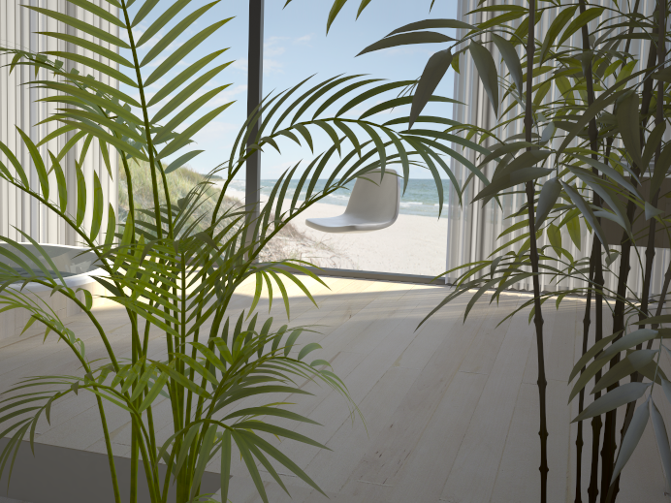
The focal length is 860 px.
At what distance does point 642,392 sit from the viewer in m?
0.95

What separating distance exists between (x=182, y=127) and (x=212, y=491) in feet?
43.2

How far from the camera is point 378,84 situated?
15.1m

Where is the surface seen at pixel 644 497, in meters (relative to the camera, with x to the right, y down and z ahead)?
(0.75, 0.60, 2.17)

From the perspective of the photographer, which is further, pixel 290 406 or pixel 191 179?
pixel 191 179

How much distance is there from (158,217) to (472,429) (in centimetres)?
159

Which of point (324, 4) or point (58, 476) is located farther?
point (324, 4)

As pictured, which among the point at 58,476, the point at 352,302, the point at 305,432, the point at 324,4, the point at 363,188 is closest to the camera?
the point at 58,476

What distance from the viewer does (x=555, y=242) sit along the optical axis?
1.43m

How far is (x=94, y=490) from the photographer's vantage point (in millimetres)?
2287

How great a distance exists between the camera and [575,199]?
3.22 ft

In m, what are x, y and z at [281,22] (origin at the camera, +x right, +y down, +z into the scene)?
(-0.95, -4.04, 14.97)

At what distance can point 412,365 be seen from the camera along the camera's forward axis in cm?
327

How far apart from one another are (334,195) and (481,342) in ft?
39.0

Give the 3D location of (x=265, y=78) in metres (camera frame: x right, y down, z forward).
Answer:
(-1.25, -3.08, 15.08)

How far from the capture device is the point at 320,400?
9.19 feet

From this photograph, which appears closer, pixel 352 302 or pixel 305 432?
pixel 305 432

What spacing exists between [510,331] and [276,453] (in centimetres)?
283

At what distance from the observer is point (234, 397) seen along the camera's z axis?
1.27 m

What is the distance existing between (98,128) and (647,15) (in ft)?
12.7

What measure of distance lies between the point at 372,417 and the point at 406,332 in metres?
1.16

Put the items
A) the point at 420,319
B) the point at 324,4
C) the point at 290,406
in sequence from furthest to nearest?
the point at 324,4 → the point at 420,319 → the point at 290,406

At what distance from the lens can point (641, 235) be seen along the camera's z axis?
221 centimetres
